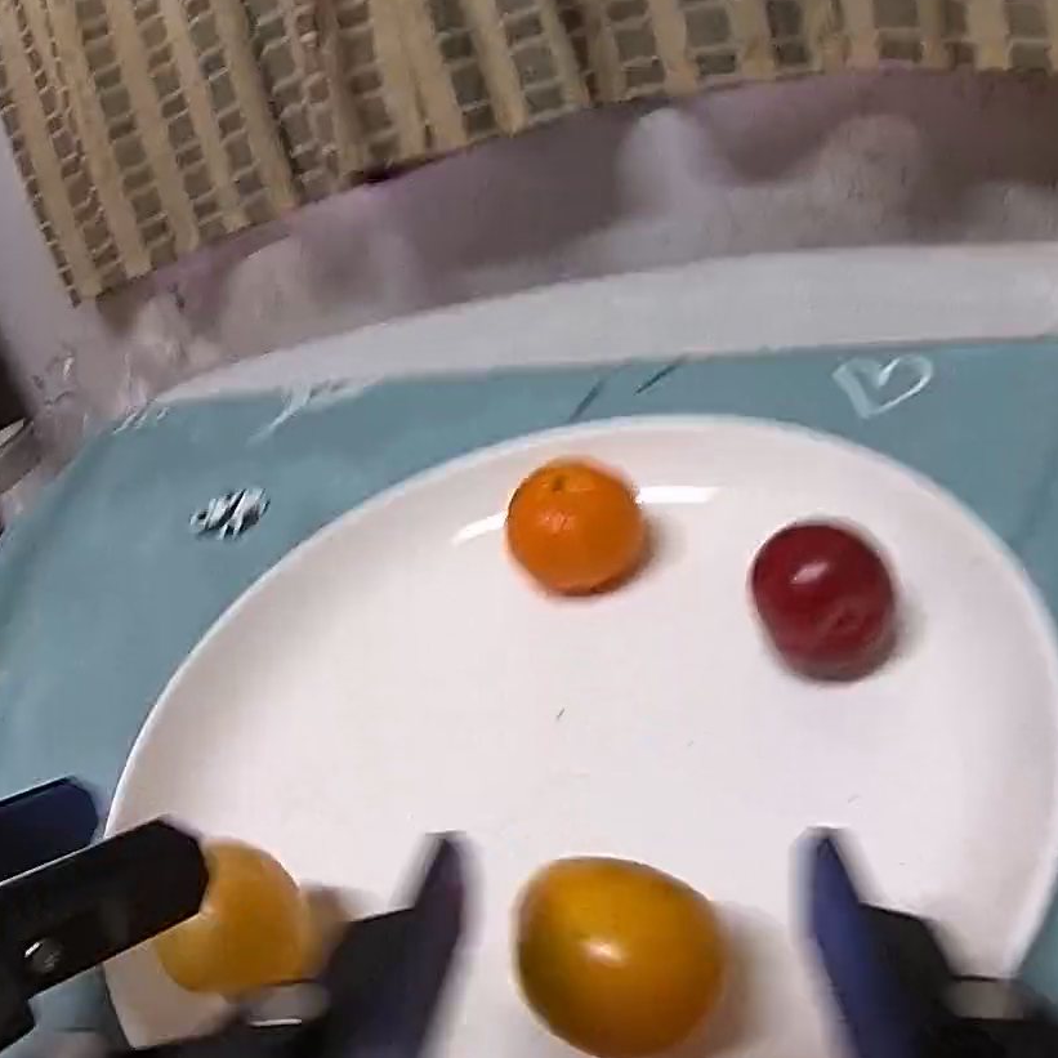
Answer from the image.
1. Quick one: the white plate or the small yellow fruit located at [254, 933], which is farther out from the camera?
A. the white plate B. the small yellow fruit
A
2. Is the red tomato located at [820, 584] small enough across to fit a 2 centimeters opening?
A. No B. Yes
A
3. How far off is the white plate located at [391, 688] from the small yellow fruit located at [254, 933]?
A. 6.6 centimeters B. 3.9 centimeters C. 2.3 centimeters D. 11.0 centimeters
D
